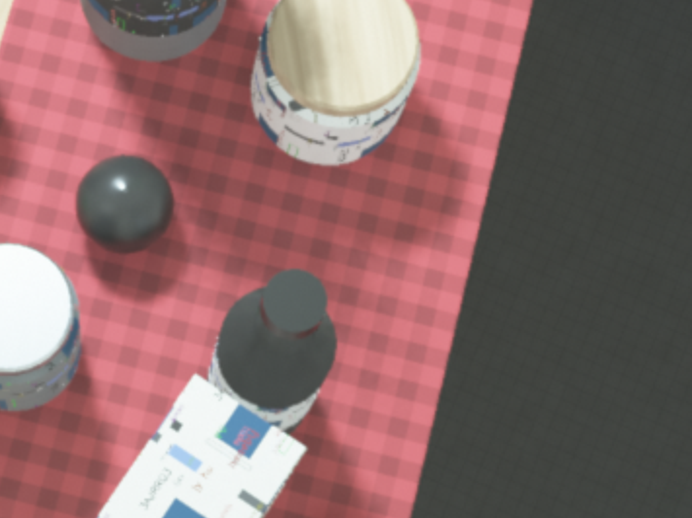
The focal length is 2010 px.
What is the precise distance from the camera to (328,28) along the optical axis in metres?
1.107

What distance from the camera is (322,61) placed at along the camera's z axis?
1.102 metres

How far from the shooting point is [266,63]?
1.117 metres

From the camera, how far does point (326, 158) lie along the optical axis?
1170mm

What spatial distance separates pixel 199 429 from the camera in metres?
0.924

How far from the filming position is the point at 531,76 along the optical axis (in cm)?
205.6

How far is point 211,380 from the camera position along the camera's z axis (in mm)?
1084

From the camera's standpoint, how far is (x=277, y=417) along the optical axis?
1055mm

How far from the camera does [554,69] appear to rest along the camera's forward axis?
2061 mm
